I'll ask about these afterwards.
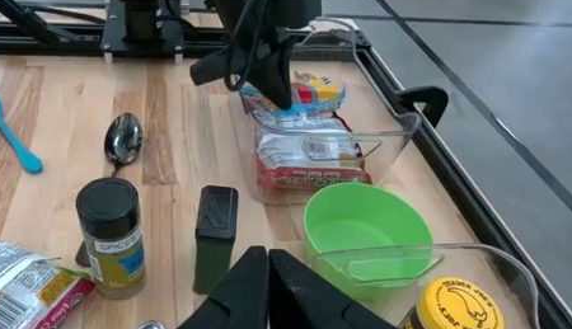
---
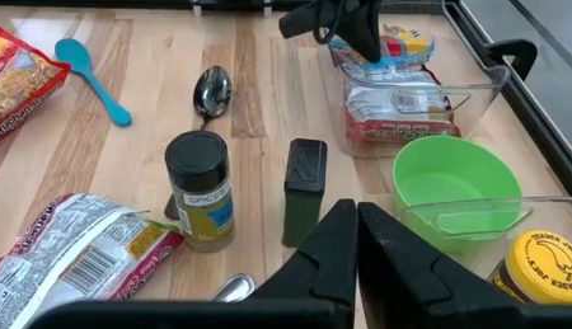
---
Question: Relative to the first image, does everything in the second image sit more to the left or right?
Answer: Right.

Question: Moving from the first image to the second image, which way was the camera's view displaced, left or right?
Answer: Left.

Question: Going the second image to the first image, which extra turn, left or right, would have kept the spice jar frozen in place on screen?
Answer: Left.

